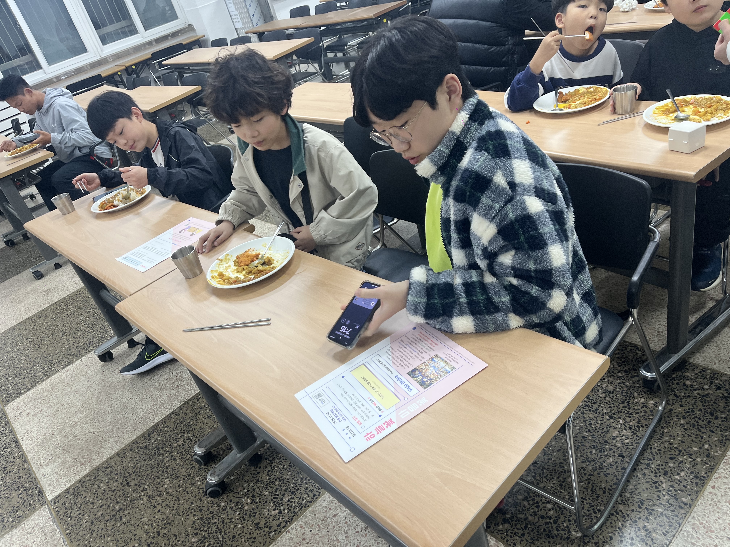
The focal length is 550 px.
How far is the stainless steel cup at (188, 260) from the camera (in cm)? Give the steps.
Edges: (180, 247), (195, 276)
Physical size across the line of sight ≈ 9.3 cm
Apparent size = √((195 − 180)² + (276 − 247)²) = 33 px
Depth = focal length × physical size ÷ apparent size = 550 × 9.3 ÷ 33 = 155.0 cm
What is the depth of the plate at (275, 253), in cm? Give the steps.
Edges: (207, 280), (293, 243)
Physical size across the line of sight ≈ 25.7 cm
Apparent size = √((293 − 207)² + (280 − 243)²) = 94 px
Depth = focal length × physical size ÷ apparent size = 550 × 25.7 ÷ 94 = 150.4 cm
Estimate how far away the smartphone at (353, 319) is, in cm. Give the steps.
Edges: (378, 285), (338, 344)
Physical size across the line of sight ≈ 14.7 cm
Apparent size = √((378 − 338)² + (344 − 285)²) = 71 px
Depth = focal length × physical size ÷ apparent size = 550 × 14.7 ÷ 71 = 113.9 cm
